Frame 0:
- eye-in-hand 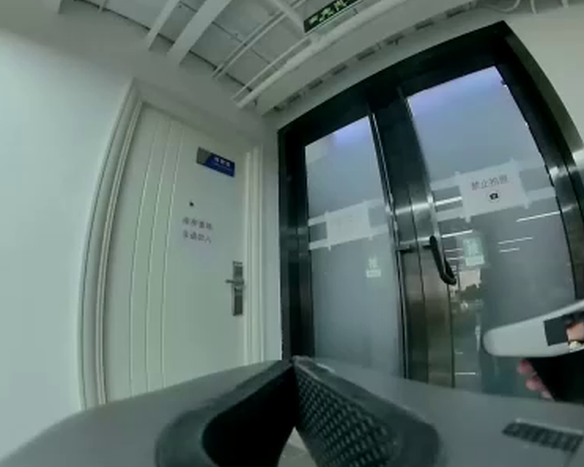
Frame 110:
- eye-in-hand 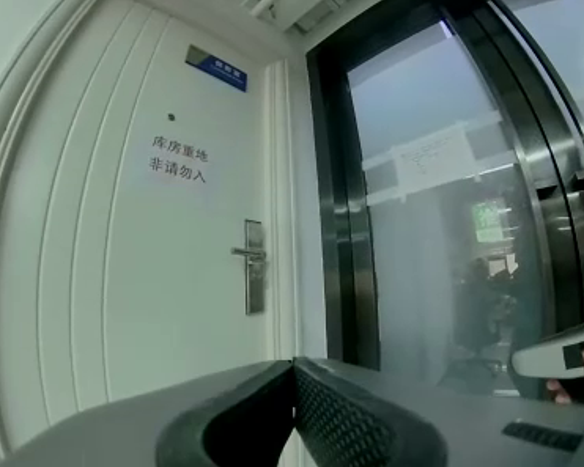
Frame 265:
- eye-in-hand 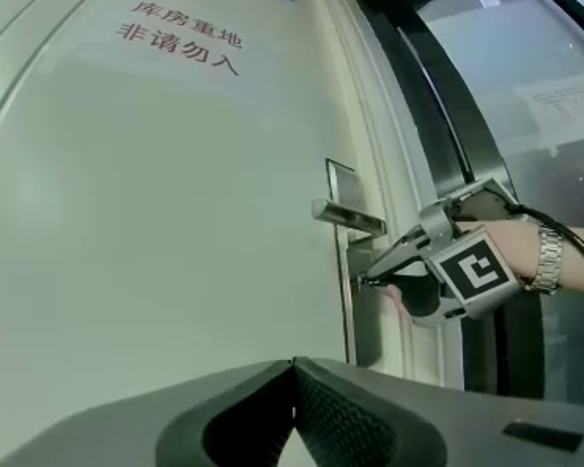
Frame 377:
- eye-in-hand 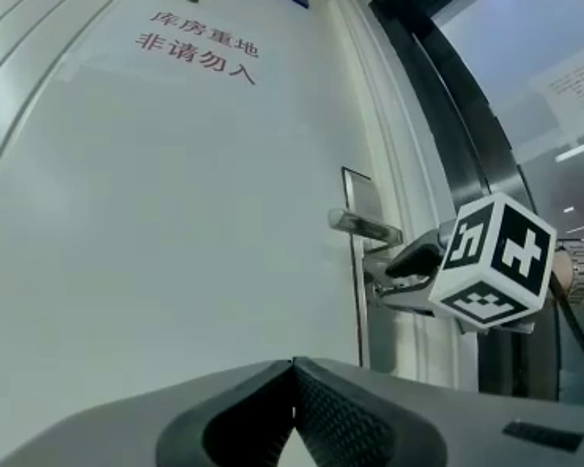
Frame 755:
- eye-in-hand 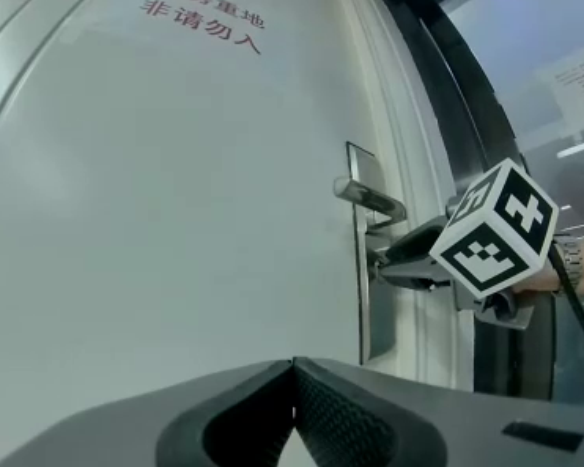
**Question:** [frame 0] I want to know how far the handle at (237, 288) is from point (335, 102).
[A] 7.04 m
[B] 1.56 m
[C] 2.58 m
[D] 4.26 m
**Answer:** [B] 1.56 m

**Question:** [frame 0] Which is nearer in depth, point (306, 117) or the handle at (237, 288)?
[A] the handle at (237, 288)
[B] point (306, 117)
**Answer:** [A] the handle at (237, 288)

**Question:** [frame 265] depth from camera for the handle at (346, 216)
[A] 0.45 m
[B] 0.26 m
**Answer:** [B] 0.26 m

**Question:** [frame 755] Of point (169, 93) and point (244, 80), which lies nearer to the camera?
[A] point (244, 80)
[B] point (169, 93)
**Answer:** [B] point (169, 93)

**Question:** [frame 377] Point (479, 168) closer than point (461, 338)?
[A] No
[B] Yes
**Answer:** [A] No

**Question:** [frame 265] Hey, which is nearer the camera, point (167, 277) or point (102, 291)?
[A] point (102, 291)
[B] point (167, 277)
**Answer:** [A] point (102, 291)

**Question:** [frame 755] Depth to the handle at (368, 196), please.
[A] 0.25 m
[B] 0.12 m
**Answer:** [A] 0.25 m

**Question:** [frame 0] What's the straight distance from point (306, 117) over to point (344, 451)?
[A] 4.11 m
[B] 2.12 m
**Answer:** [B] 2.12 m

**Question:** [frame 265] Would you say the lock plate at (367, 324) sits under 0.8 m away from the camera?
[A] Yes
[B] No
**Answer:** [A] Yes

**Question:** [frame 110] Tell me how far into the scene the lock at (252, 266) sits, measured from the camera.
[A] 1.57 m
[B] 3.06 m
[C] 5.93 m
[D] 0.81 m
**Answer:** [D] 0.81 m

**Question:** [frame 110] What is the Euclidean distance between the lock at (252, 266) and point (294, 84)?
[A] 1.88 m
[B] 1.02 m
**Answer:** [B] 1.02 m

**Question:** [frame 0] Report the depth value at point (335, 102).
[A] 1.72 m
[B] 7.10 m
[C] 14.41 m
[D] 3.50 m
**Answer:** [A] 1.72 m

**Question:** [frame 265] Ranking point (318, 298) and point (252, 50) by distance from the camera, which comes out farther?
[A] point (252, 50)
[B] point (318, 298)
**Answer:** [A] point (252, 50)

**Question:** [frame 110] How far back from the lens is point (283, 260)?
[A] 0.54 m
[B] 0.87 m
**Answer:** [B] 0.87 m

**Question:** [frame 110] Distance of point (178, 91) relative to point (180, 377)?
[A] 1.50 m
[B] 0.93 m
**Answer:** [B] 0.93 m

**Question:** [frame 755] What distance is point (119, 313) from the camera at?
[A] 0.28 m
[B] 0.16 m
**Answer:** [B] 0.16 m

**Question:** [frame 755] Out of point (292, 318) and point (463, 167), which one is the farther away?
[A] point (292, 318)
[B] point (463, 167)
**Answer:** [B] point (463, 167)

